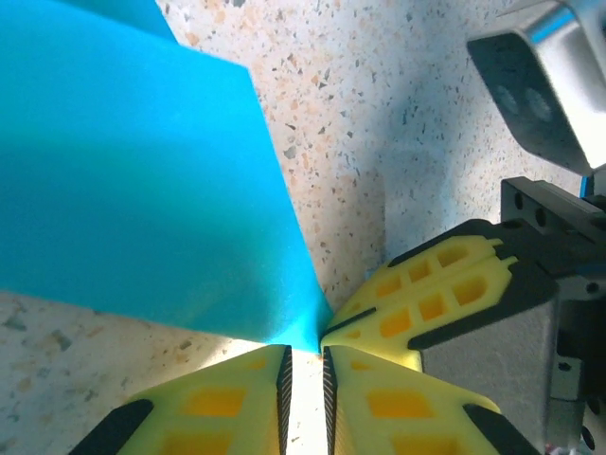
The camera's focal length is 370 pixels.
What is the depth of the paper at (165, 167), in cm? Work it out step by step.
Physical size ≈ 6.6 cm
Opposite edges: (165, 21), (165, 323)
Size in pixels = 323 - 21 = 302 px
Distance = focal length * physical size / size in pixels = 370 * 6.6 / 302 = 8.1 cm
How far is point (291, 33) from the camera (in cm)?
9.9
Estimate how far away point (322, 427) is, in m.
0.138
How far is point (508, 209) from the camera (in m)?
0.145
